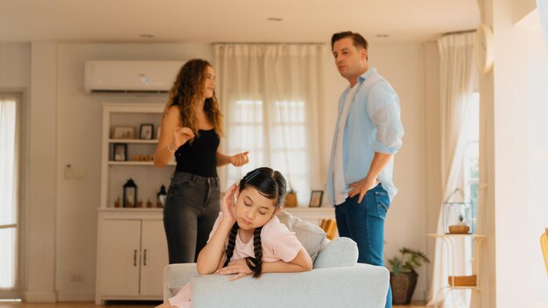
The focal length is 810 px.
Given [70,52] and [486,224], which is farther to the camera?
[70,52]

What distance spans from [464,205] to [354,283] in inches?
193

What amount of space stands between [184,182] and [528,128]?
2585mm

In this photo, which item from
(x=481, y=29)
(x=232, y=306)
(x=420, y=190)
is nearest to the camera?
(x=232, y=306)

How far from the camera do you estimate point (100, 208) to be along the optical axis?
24.0 ft

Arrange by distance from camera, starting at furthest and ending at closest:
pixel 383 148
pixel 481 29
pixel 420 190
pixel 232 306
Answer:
1. pixel 420 190
2. pixel 481 29
3. pixel 383 148
4. pixel 232 306

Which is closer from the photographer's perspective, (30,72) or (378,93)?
(378,93)

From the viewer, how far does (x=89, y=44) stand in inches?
309

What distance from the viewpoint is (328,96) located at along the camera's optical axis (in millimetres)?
7820

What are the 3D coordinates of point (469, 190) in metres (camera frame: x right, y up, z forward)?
(1.79, -0.33, 7.42)

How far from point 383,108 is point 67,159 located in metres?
4.81

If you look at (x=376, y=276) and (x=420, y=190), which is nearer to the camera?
(x=376, y=276)

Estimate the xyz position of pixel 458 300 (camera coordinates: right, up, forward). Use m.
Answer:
(1.65, -1.31, 7.25)

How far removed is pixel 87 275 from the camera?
7.77 metres

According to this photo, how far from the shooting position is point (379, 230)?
359cm

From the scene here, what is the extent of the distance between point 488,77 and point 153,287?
352cm

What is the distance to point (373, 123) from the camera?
3744 millimetres

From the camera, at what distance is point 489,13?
5500 mm

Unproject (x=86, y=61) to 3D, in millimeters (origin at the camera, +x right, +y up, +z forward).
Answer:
(-1768, 870, 7637)

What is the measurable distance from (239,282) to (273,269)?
143 millimetres

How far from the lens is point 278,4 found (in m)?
6.28

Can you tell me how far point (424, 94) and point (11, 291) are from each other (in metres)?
4.43

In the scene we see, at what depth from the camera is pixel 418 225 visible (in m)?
7.74
